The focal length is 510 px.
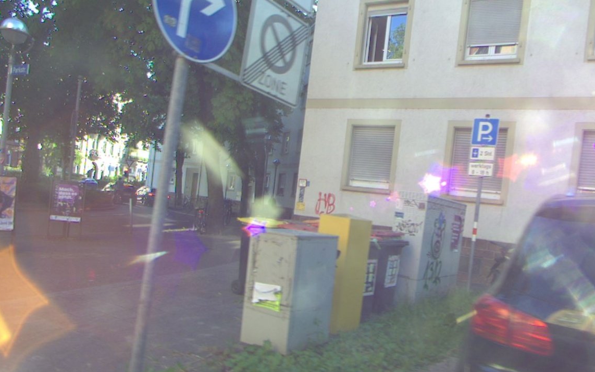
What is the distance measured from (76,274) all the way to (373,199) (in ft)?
24.4

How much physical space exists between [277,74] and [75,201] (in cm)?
926

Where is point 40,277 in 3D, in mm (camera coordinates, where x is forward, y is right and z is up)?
(7056, -3448, -1192)

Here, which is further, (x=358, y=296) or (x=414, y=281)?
(x=414, y=281)

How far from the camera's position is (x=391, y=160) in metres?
12.8

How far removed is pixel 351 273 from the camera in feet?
17.5

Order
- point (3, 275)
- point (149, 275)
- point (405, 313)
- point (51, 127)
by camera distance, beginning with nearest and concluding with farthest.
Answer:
point (405, 313) → point (3, 275) → point (149, 275) → point (51, 127)

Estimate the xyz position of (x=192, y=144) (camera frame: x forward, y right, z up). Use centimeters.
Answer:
(4765, -951, 359)

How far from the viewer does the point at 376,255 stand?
6.50 m

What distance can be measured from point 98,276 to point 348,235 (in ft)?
13.6

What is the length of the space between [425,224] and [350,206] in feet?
19.4

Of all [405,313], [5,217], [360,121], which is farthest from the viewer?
[360,121]

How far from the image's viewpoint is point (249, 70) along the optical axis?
131 inches

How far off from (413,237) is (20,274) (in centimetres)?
543

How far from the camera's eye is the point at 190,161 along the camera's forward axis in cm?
5186

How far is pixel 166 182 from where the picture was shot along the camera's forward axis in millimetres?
53984

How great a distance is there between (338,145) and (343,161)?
44cm

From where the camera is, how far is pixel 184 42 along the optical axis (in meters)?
2.91

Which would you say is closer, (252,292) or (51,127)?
(252,292)

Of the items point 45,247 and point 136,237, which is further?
point 136,237

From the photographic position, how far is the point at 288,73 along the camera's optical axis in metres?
3.72

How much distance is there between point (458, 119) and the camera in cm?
1177

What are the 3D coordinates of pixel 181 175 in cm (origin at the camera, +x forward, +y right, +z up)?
(4683, -1034, 89)
